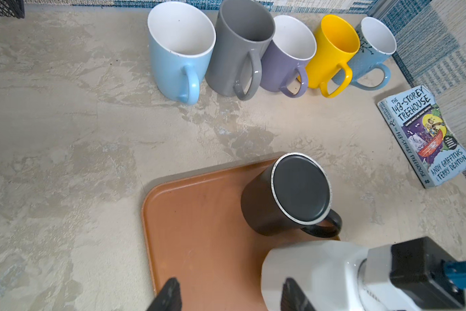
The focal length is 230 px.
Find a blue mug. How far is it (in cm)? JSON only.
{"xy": [182, 29], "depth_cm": 31.6}
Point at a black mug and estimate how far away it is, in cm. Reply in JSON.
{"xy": [288, 196], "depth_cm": 25.0}
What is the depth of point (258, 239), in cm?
32.2
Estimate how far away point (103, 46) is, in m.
0.357
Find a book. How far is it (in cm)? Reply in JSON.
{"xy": [439, 158], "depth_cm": 47.7}
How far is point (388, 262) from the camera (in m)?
0.158
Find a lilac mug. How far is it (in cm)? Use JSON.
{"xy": [299, 44], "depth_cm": 39.8}
